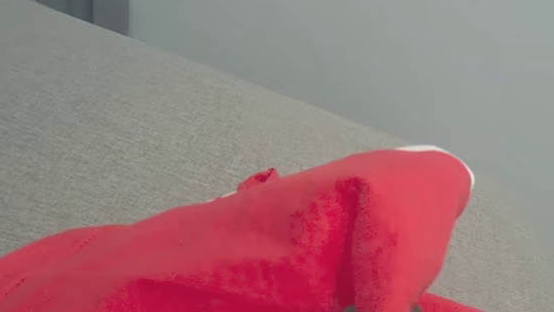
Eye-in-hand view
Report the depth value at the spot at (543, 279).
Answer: 320 millimetres
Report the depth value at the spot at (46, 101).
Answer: 305 millimetres
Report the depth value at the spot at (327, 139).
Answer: 367 millimetres
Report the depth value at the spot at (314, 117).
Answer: 387 millimetres
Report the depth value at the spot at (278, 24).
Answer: 679 millimetres
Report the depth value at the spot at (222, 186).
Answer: 290 millimetres
